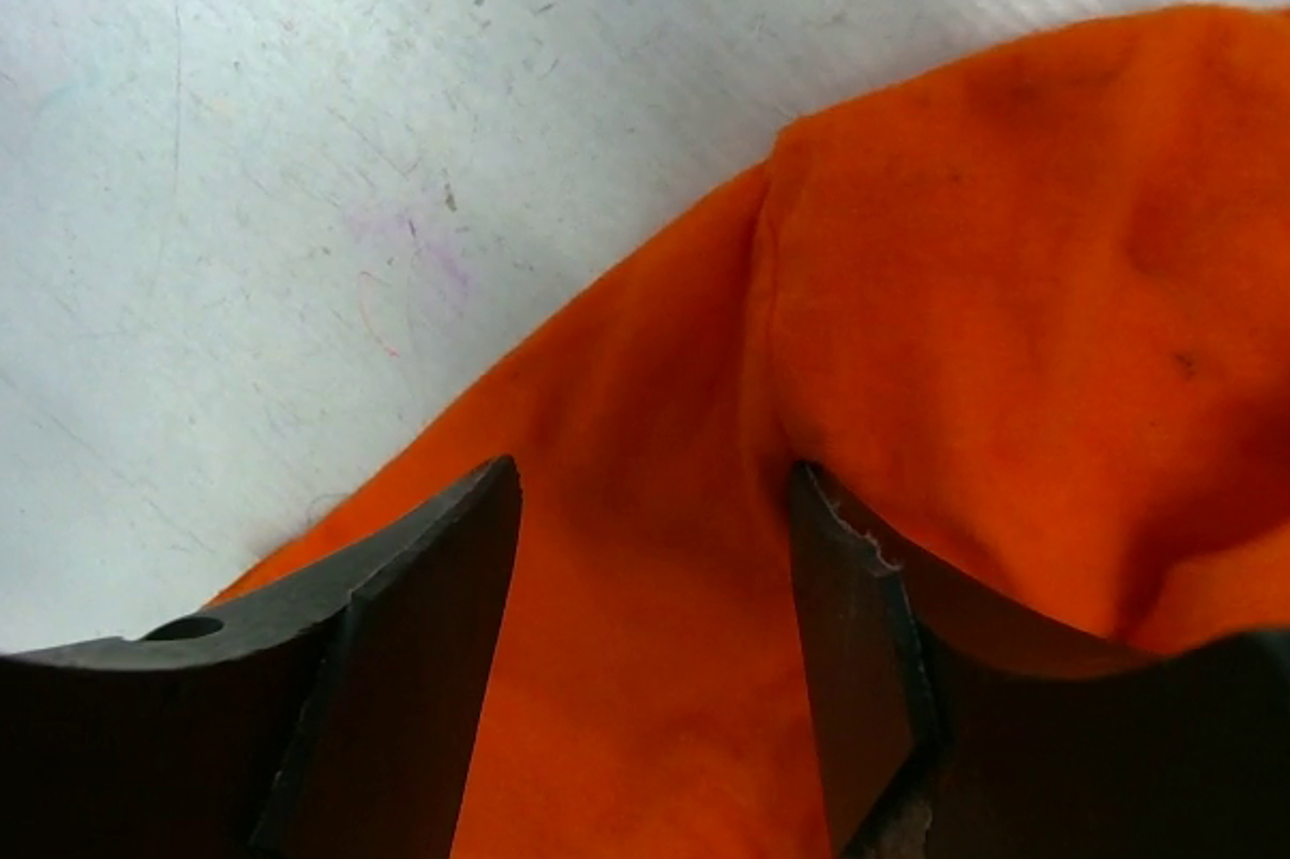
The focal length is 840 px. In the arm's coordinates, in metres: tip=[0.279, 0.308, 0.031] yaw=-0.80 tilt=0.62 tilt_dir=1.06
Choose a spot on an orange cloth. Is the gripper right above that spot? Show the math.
Orange cloth: at (1044, 288)
Going straight down, the gripper lands at: (659, 467)
Error right in the image ~ 0.062 m
Error up in the image ~ 0.038 m
Image right, in the arm's axes = (cos(yaw), sin(yaw)) = (cos(-0.80), sin(-0.80)) = (0.697, -0.717)
Image up, in the arm's axes = (-sin(yaw), cos(yaw)) = (0.717, 0.697)
Move = error right * image right + error up * image up = 0.062 * (0.697, -0.717) + 0.038 * (0.717, 0.697) = (0.070, -0.018) m
Goal = tip + move = (0.279, 0.308) + (0.070, -0.018) = (0.349, 0.290) m
Length of the move = sqrt(0.070**2 + (-0.018)**2) = 0.072 m
Lined up (within 0.02 m)? 0.072 >= 0.02, so no
